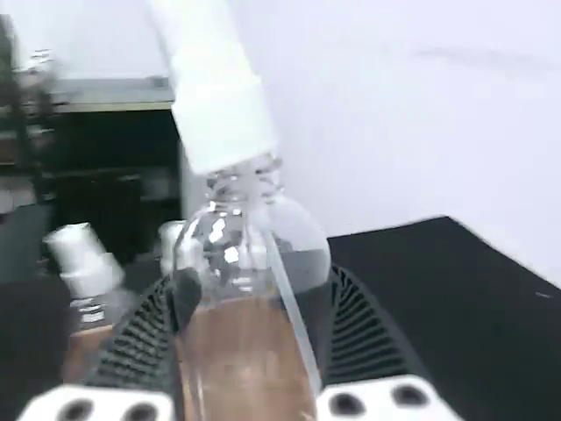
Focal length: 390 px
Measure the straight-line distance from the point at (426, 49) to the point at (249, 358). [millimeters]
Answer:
544 millimeters
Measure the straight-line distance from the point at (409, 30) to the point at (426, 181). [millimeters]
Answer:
214 millimeters
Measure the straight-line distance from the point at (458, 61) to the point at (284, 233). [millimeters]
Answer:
490 millimeters
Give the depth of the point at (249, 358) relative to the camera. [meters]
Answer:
0.102 meters
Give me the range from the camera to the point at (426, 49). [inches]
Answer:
21.2 inches
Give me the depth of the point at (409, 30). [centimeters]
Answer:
55.7 centimeters
